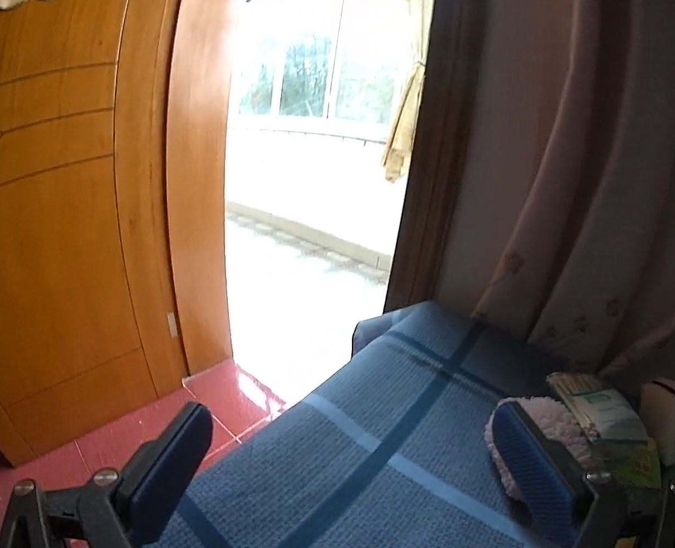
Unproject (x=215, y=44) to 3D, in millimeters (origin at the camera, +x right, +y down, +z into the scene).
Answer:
(-353, -674, 770)

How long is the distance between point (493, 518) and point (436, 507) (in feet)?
0.113

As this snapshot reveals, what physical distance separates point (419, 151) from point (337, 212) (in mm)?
1882

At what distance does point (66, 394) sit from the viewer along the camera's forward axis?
2.478ft

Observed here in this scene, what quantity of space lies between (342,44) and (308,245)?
56.93 inches

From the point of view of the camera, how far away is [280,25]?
80.76 inches

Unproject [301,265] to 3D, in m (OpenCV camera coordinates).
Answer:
(-0.230, -0.053, 2.180)

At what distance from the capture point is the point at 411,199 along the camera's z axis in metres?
0.374

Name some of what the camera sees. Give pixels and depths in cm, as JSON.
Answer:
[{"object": "fluffy pink ball", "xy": [550, 417], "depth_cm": 16.0}]

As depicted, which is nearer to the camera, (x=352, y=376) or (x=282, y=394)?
(x=352, y=376)

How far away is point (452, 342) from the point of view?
0.914ft

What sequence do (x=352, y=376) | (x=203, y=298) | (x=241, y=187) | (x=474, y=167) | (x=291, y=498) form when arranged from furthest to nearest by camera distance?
1. (x=241, y=187)
2. (x=203, y=298)
3. (x=474, y=167)
4. (x=352, y=376)
5. (x=291, y=498)

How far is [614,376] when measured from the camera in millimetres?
233

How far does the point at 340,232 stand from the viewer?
7.341 ft

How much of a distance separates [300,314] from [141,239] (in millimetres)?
966

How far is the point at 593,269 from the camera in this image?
0.223m

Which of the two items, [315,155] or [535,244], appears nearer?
[535,244]

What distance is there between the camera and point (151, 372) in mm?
1013
